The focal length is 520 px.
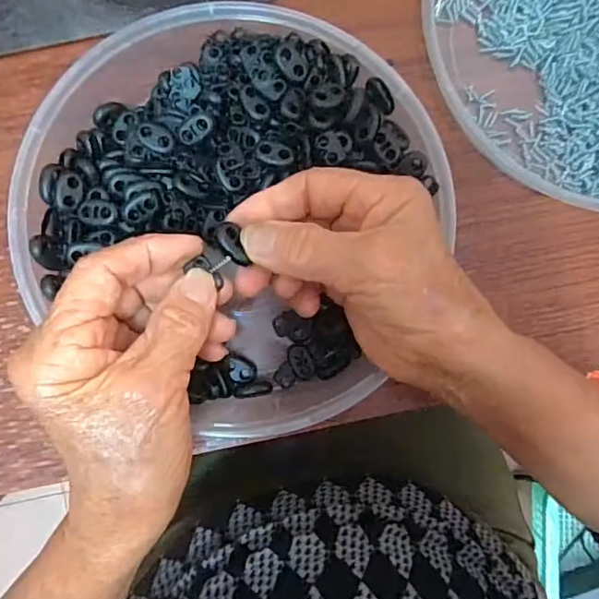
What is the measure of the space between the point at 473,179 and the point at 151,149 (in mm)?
195

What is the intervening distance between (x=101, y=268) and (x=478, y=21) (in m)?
0.28

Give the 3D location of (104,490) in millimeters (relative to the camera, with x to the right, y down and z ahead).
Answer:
(-71, 70, 191)

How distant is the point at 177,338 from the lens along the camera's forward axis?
20.2cm

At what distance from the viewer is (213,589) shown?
29.9 centimetres

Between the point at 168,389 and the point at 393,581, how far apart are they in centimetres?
18.8

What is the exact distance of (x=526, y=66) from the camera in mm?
328

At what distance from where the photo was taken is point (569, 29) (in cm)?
31.7

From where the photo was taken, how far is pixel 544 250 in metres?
0.33

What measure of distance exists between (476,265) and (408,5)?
0.17 metres

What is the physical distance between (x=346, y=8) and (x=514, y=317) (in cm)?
21.9

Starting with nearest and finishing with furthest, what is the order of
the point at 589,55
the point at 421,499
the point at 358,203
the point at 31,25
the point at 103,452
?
1. the point at 103,452
2. the point at 358,203
3. the point at 31,25
4. the point at 589,55
5. the point at 421,499

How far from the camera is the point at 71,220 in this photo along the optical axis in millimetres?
277

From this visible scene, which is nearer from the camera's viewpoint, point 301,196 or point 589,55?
point 301,196

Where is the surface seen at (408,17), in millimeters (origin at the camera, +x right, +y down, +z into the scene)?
(68, -177, 327)

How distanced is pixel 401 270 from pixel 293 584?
0.20 meters

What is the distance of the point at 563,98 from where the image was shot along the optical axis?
0.32 metres

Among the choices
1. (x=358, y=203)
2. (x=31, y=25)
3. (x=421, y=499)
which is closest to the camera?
(x=358, y=203)

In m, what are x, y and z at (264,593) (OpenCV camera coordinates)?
(-0.020, 0.164, 0.291)

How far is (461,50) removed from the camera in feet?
1.07

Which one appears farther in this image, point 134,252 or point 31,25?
point 31,25

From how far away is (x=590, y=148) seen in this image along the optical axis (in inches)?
12.59
